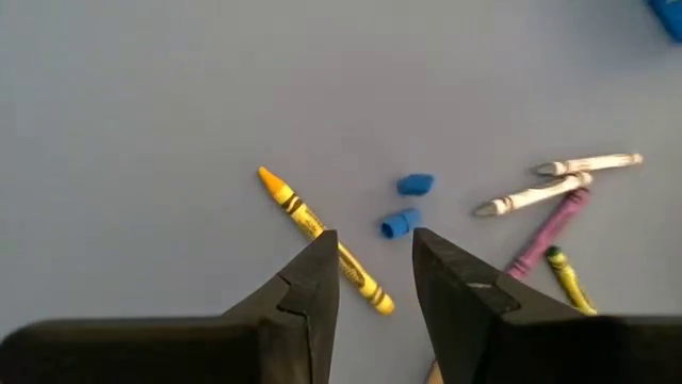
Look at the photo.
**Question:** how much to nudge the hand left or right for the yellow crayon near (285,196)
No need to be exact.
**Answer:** 4 cm to the left to line up with the yellow crayon near (285,196).

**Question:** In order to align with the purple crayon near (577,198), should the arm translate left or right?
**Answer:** My answer: right.

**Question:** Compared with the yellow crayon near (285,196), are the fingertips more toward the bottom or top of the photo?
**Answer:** The fingertips are closer to the bottom edge than the yellow crayon near (285,196).

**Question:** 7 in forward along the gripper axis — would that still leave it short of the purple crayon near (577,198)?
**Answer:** no

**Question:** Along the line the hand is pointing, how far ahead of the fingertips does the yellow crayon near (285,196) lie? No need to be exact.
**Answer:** About 5 cm, forward only.

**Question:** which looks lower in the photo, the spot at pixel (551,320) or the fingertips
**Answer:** The spot at pixel (551,320) is lower in the photo.

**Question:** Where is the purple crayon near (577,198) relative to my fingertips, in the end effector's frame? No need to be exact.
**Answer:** In the end effector's frame, the offset from the fingertips to the purple crayon near (577,198) is 14 cm to the right, 3 cm down and 11 cm forward.

